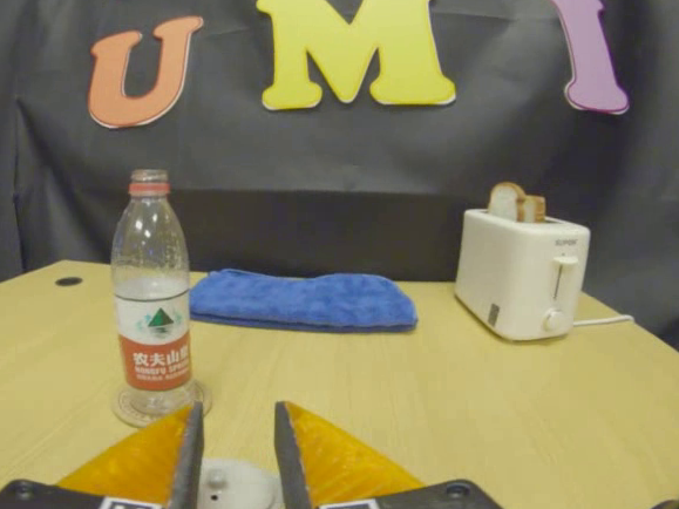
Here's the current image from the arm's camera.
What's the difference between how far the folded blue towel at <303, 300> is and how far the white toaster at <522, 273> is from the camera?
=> 11.0cm.
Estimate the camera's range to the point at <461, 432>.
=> 27.7cm.
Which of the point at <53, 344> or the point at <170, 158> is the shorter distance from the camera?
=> The point at <53, 344>.
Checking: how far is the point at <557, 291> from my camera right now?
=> 40.6cm.
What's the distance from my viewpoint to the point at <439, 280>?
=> 67.9cm.
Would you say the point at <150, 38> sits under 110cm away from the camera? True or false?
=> True.
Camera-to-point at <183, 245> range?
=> 26.4cm.
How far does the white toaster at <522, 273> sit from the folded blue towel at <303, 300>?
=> 29.7cm.
